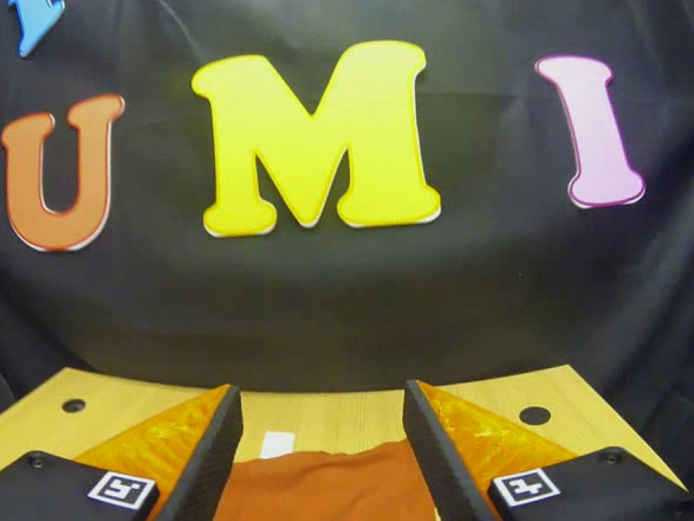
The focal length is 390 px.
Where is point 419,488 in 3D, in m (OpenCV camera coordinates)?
(0.103, 0.354, 0.427)

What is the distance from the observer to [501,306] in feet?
1.89

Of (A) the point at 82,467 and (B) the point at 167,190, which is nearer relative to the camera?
(A) the point at 82,467

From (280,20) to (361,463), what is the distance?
0.77 m

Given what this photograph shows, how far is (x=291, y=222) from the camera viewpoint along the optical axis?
534 mm

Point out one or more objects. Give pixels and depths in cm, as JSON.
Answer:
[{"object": "small white tag", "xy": [277, 443], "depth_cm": 54.7}, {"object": "table", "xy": [320, 413], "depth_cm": 63.0}]

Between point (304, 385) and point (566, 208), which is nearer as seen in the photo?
point (566, 208)

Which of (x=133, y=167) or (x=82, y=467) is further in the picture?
(x=133, y=167)

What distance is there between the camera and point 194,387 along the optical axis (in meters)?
0.67

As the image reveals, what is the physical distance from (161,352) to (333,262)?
364mm

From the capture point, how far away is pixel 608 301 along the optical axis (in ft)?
1.92

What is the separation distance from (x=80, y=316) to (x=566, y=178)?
0.88 meters

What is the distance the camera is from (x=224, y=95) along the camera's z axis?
0.49 m

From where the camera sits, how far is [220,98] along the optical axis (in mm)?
493

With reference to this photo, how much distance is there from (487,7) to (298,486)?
35.39 inches

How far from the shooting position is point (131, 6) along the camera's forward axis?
43.7 cm

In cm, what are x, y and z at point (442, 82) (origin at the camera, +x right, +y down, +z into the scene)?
(14.7, -29.6, 49.7)

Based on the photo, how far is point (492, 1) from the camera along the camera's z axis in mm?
482
